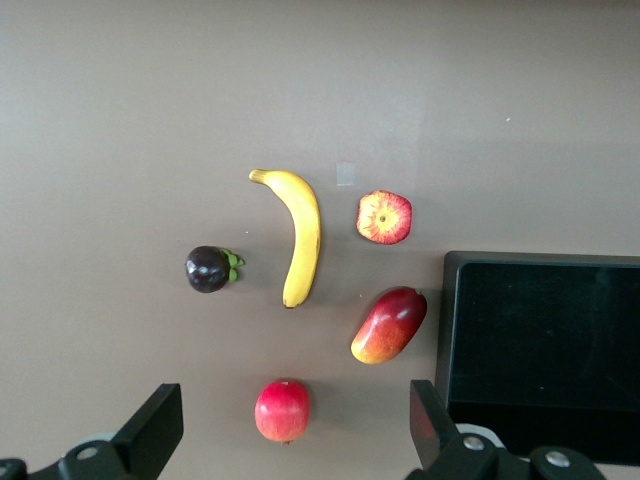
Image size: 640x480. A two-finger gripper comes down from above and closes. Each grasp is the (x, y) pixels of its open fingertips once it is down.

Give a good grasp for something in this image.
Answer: [[252, 399], [314, 417]]

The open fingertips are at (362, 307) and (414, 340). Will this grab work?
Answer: Yes

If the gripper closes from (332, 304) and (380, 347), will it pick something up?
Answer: No

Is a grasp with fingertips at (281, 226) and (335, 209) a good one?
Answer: Yes

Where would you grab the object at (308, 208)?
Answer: [[288, 235], [330, 224]]

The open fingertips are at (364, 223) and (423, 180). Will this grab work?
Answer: No

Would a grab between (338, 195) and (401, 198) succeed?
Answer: No

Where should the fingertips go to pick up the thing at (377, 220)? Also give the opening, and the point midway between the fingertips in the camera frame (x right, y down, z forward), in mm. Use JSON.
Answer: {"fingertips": [[355, 238], [411, 192]], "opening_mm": 90, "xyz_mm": [76, -36, 493]}

